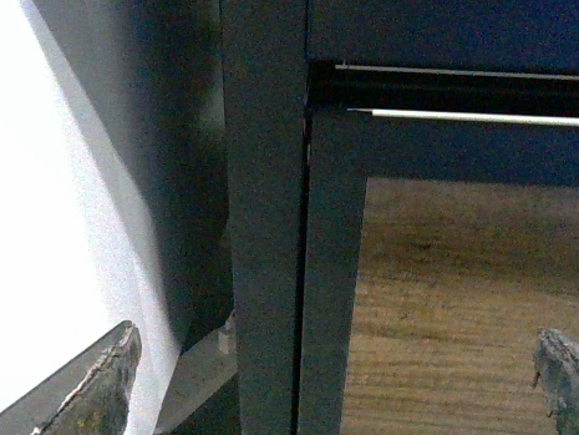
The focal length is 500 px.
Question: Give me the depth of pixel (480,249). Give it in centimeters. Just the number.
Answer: 24.4

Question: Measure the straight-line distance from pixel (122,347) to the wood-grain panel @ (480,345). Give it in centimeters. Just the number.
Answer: 24.0

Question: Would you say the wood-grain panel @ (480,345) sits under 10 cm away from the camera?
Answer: No

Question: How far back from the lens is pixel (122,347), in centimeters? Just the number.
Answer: 8.7

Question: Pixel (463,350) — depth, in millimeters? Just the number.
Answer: 280

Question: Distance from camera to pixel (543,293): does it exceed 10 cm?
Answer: Yes

